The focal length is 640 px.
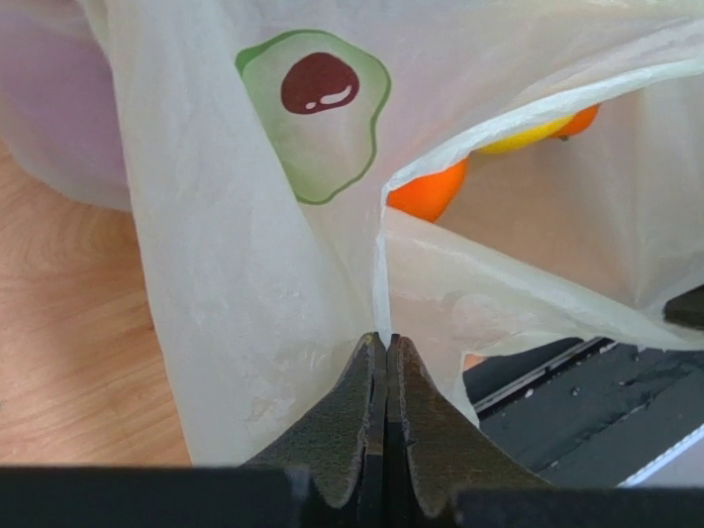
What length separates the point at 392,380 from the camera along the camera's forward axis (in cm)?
11.7

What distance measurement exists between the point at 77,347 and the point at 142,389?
3.9 cm

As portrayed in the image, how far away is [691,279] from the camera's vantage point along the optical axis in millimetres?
298

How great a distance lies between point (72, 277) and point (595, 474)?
39.5 cm

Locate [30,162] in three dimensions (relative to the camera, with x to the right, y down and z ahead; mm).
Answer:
(-150, -47, 308)

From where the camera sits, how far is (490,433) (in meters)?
0.442

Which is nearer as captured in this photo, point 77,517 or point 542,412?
point 77,517

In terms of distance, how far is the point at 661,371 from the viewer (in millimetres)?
500

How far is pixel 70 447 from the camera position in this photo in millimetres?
335

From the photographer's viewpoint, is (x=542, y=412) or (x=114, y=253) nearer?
(x=114, y=253)

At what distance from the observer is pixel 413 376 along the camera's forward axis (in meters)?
0.118

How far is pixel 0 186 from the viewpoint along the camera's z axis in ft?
1.006

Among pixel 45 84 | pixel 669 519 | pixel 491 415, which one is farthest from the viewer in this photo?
pixel 491 415

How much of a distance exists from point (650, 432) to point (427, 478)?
0.500 metres

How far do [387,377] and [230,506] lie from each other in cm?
8.7

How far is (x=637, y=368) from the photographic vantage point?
490mm

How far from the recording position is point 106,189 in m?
0.318

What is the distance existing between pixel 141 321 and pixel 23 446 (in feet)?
0.270

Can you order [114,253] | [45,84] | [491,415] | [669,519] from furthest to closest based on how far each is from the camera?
[491,415] → [114,253] → [45,84] → [669,519]

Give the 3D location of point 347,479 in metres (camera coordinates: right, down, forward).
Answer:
(0.000, 0.025, 0.074)

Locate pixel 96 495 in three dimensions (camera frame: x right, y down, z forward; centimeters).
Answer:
(-1.3, 1.2, 3.4)

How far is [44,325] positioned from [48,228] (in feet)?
0.156

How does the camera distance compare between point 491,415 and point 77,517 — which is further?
point 491,415
